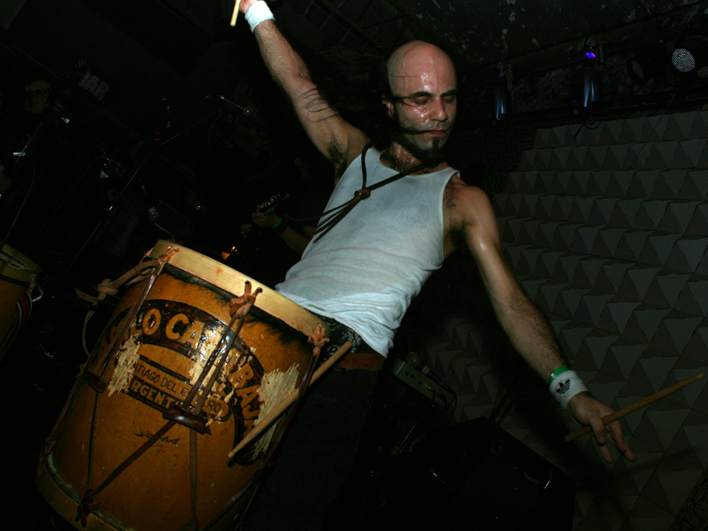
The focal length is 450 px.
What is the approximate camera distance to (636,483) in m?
2.89

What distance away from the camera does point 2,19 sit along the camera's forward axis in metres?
5.47

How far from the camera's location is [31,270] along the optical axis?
2.66 meters

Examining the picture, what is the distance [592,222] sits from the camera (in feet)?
12.3

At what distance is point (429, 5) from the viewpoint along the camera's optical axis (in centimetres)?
492

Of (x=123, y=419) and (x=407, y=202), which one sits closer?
(x=123, y=419)

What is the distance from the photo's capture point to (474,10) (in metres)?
4.58

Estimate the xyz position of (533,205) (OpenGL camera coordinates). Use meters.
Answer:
(1.73, 0.58, -4.33)

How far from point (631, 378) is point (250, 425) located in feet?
9.70

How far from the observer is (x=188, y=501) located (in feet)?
3.88

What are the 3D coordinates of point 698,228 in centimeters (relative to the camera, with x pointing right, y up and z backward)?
(236, 25, -306)

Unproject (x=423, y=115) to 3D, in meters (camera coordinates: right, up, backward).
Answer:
(0.30, 0.64, -1.94)

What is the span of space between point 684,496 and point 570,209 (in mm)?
2278

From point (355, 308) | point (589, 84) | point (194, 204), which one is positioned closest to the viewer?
point (355, 308)

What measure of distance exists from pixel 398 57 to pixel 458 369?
3054 millimetres

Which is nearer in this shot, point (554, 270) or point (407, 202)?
point (407, 202)

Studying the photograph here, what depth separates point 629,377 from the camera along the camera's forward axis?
3.14 m

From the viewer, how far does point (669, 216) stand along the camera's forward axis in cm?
325

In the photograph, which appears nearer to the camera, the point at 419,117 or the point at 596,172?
the point at 419,117

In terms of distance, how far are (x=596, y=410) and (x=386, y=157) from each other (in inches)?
48.8

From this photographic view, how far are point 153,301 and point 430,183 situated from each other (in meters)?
1.11

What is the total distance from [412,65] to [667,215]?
8.00 ft

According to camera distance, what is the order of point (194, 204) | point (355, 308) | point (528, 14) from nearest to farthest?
point (355, 308) → point (528, 14) → point (194, 204)
